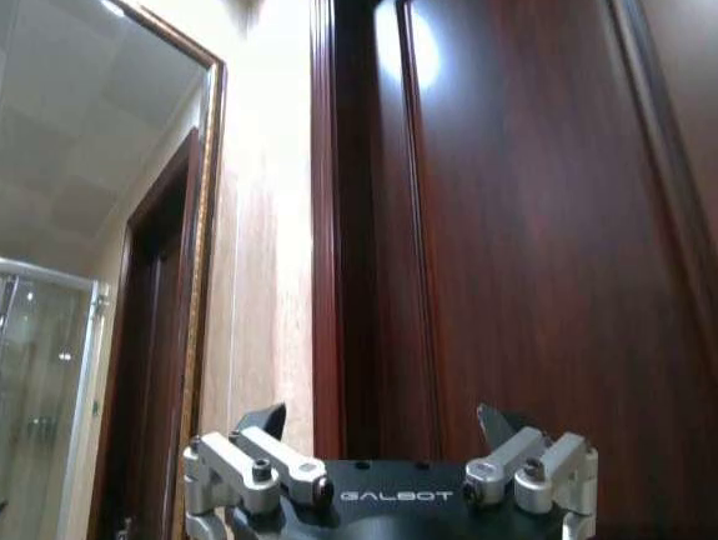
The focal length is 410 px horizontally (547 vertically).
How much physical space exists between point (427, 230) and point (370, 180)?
0.637 feet

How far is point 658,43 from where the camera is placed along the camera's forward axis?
1.865ft

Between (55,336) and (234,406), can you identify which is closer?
(234,406)

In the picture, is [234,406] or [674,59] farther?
[234,406]

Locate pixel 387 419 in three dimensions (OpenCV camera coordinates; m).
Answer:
(0.055, 0.214, 0.769)

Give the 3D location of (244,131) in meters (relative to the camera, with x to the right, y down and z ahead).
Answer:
(-0.350, -0.314, 1.242)

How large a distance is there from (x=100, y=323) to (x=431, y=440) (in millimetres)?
1759

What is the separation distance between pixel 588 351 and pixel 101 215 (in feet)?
6.790

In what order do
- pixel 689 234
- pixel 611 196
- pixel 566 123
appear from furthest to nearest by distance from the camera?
pixel 566 123
pixel 611 196
pixel 689 234

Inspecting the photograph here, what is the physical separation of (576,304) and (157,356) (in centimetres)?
143.8

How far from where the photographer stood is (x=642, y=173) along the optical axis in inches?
21.67

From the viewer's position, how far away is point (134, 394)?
5.386 feet

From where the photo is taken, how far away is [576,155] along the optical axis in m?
0.622

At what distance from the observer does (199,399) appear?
37.44 inches

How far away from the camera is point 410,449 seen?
721mm

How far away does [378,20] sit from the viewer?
1033 mm

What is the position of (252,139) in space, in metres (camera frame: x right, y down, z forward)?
(-0.313, -0.287, 1.203)

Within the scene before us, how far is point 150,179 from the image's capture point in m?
1.733

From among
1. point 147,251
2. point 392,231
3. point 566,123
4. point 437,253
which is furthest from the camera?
point 147,251

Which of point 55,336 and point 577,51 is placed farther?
point 55,336

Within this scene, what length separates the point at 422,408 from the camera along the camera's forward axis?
0.724 metres

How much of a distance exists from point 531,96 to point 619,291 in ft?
0.975

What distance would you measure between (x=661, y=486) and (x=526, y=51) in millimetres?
549
